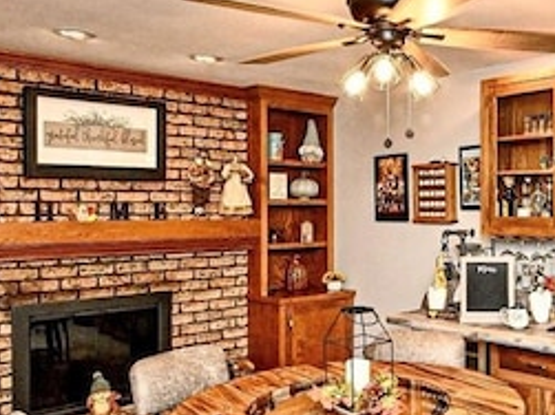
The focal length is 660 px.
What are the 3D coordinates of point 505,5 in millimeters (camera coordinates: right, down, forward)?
(1058, -946, 2898)

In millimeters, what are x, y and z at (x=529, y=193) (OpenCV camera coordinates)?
(1519, -86, 3745)

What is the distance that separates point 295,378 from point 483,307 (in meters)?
1.36

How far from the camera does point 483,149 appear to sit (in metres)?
3.89

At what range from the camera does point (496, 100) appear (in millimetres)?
3813

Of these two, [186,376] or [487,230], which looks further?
[487,230]

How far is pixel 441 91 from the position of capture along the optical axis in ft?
15.3

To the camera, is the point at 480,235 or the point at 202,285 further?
the point at 202,285

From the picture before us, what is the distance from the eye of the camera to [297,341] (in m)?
5.26

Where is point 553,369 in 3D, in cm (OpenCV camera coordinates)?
(139, 83, 312)

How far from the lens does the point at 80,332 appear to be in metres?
4.82

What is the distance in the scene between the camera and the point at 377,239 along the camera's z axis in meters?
5.31

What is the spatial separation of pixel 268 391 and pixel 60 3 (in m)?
2.01

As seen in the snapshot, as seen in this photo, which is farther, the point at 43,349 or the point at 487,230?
the point at 43,349

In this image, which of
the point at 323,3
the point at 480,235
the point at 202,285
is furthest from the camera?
the point at 202,285

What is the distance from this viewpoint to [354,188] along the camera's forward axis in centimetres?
557

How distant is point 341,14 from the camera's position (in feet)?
10.4

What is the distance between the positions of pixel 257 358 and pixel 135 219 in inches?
57.4

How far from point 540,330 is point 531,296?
220 millimetres

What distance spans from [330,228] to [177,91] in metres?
1.69

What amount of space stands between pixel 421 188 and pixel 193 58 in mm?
1798

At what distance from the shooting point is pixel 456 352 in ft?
10.4

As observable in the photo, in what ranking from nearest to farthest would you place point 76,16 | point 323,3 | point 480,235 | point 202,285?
point 323,3, point 76,16, point 480,235, point 202,285
